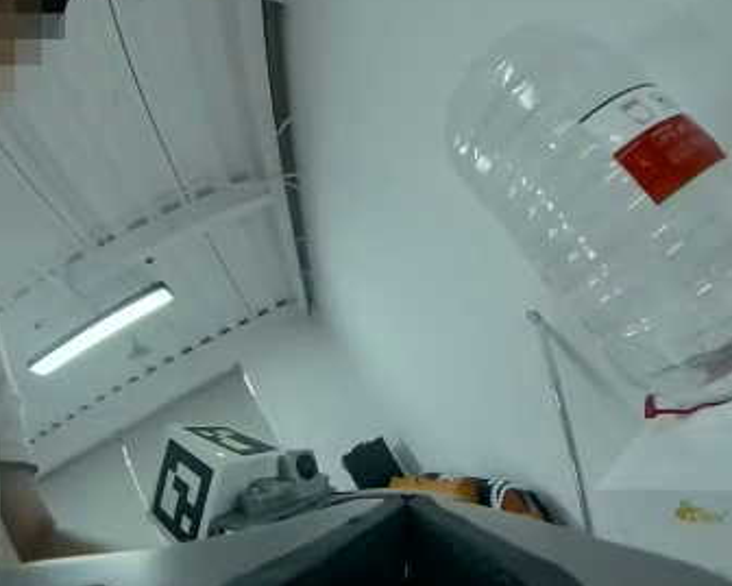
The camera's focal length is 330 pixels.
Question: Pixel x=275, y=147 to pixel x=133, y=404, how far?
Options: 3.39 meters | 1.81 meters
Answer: 3.39 meters

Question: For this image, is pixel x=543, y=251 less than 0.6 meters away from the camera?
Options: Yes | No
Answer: Yes

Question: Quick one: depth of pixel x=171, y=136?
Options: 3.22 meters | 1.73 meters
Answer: 1.73 meters

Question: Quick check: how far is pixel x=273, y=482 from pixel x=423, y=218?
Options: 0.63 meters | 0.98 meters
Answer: 0.98 meters

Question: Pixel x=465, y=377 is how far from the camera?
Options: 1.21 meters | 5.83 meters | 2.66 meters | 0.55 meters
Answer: 1.21 meters

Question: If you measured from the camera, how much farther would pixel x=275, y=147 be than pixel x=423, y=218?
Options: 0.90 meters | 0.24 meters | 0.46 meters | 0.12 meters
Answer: 0.90 meters

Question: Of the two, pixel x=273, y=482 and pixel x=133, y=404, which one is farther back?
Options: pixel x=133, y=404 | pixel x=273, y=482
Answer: pixel x=133, y=404

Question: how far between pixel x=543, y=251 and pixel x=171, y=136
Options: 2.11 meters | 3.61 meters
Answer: 2.11 meters

